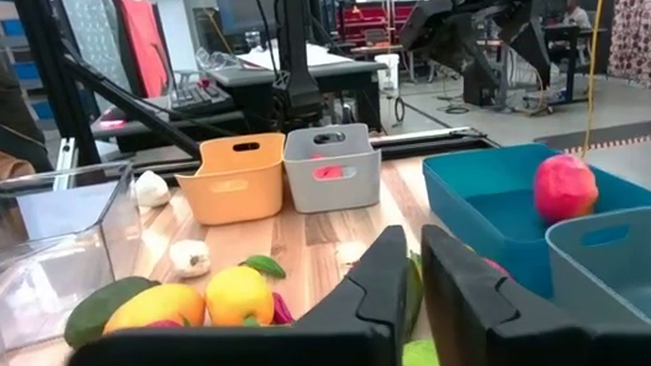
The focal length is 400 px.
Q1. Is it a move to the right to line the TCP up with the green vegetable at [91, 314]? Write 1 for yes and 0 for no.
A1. 0

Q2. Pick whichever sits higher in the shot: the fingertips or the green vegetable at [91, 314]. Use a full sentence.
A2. In the shot, the fingertips appear higher than the green vegetable at [91, 314].

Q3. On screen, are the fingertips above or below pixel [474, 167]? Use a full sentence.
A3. The fingertips appear below pixel [474, 167] in the photo.

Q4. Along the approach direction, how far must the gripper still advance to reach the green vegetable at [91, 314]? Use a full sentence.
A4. Projected onto the approach axis, the distance from the fingertips to the green vegetable at [91, 314] comes to 6.2 in.

